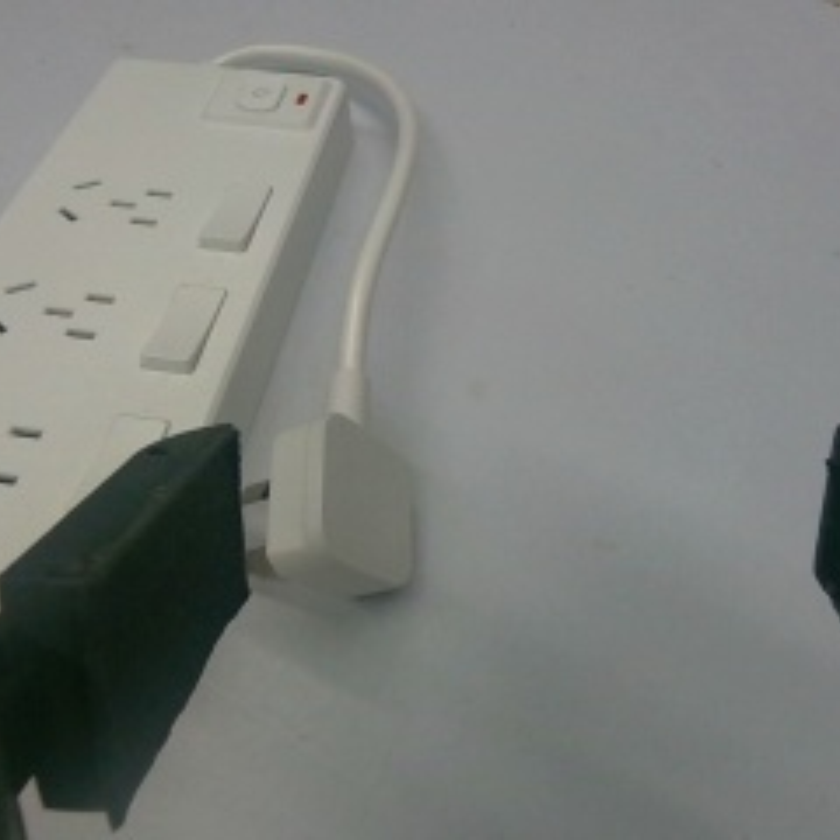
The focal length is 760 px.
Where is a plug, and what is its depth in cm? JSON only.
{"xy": [341, 537], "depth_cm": 16.1}
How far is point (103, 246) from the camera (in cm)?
21.7
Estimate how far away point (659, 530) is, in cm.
19.8
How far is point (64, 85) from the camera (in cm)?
30.4
